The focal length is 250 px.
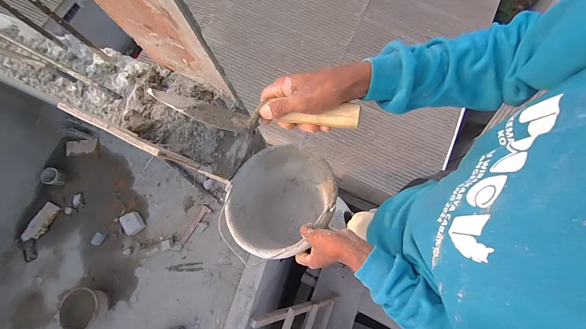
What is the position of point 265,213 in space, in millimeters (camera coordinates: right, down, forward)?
(-75, 132, 675)

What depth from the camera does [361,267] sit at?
386mm

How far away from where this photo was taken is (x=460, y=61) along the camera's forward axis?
29.6 centimetres

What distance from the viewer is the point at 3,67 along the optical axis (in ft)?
1.585

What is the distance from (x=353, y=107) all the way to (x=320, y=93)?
51 mm

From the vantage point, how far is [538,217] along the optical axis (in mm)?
179

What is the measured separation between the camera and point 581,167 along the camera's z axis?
16.8cm

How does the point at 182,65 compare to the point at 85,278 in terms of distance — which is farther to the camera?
the point at 85,278

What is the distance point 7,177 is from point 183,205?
1.055 metres

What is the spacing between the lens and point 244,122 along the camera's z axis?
367 mm

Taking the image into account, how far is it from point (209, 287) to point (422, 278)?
1.456 m

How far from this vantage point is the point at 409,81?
11.69 inches

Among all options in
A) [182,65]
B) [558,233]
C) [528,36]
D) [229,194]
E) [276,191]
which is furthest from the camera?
[276,191]

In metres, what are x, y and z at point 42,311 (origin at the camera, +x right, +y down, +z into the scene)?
(-1.505, 0.886, 1.515)

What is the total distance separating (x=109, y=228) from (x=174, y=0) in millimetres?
1839

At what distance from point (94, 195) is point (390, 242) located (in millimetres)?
1907

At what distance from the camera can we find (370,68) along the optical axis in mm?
293

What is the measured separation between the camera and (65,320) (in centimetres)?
133.9

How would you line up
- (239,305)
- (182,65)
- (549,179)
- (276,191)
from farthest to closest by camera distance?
(239,305) → (276,191) → (182,65) → (549,179)

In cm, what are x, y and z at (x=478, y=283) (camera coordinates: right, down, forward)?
(16.0, 10.2, 21.6)

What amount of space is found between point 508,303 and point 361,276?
0.216m

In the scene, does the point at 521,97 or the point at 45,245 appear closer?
the point at 521,97

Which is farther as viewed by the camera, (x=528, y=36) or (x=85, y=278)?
(x=85, y=278)
